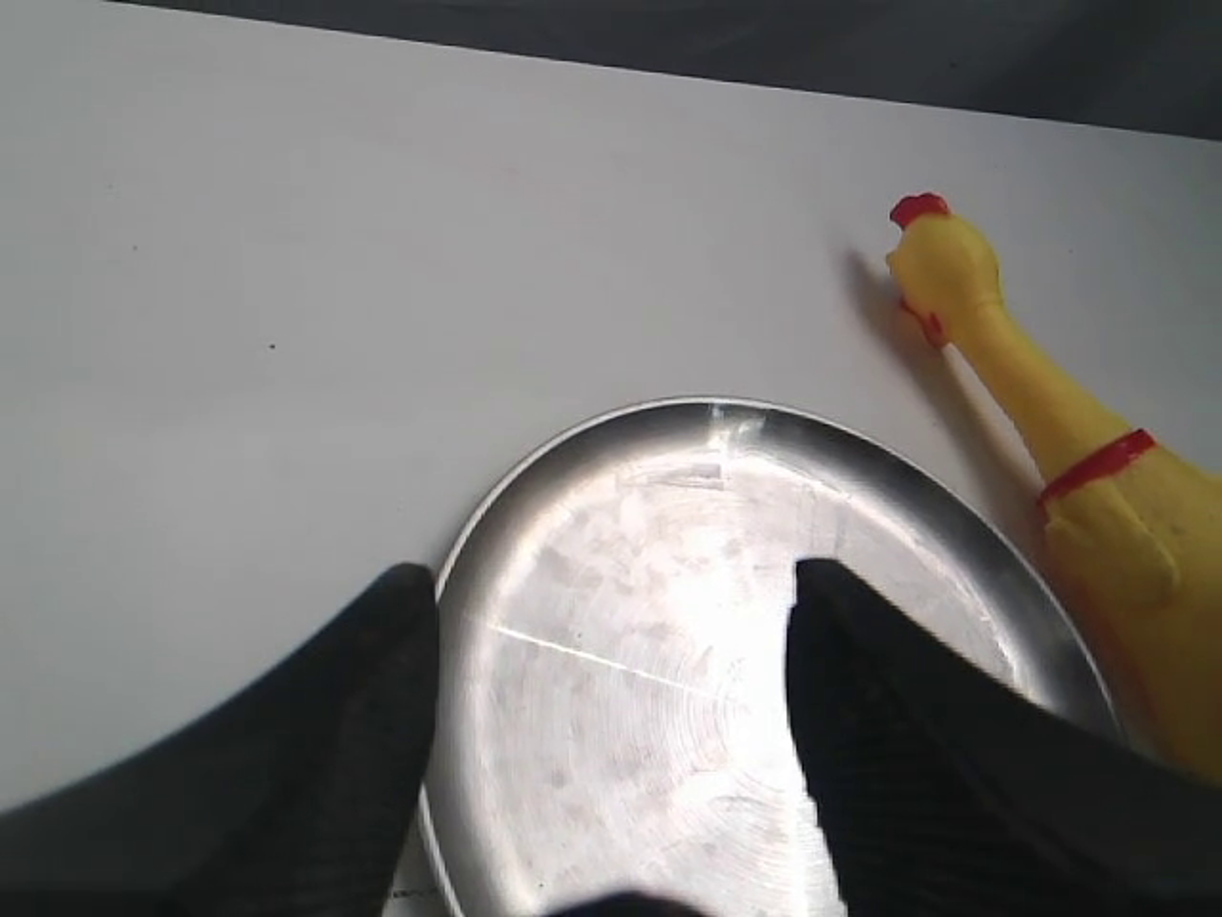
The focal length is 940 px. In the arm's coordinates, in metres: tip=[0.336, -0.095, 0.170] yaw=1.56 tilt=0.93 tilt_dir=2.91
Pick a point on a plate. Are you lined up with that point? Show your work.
Plate: at (631, 575)
Where the gripper would land if lowered straight down: (434, 841)
Offset right in the image ≈ 0.067 m
Offset up in the image ≈ 0.095 m
Image right, in the arm's axes = (cos(yaw), sin(yaw)) = (cos(1.56), sin(1.56)) = (0.011, 1.000)
Image up, in the arm's axes = (-sin(yaw), cos(yaw)) = (-1.000, 0.011)
Move = offset right × image right + offset up × image up = 0.067 × (0.011, 1.000) + 0.095 × (-1.000, 0.011) = (-0.094, 0.068) m
Goal = tip + move = (0.336, -0.095) + (-0.094, 0.068) = (0.242, -0.027) m
Distance to move = √((-0.094)² + 0.068²) = 0.116 m
Lined up (within 0.02 m)? 0.116 ≥ 0.02, so no
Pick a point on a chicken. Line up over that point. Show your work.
Chicken: at (1032, 394)
Where the gripper would land if lowered straight down: (434, 841)
Offset right in the image ≈ 0.235 m
Offset up in the image ≈ 0.182 m
Image right, in the arm's axes = (cos(yaw), sin(yaw)) = (cos(1.56), sin(1.56)) = (0.011, 1.000)
Image up, in the arm's axes = (-sin(yaw), cos(yaw)) = (-1.000, 0.011)
Move = offset right × image right + offset up × image up = 0.235 × (0.011, 1.000) + 0.182 × (-1.000, 0.011) = (-0.179, 0.237) m
Goal = tip + move = (0.336, -0.095) + (-0.179, 0.237) = (0.157, 0.142) m
Distance to move = √((-0.179)² + 0.237²) = 0.297 m
Lined up before moving (within 0.02 m)? 0.297 ≥ 0.02, so no
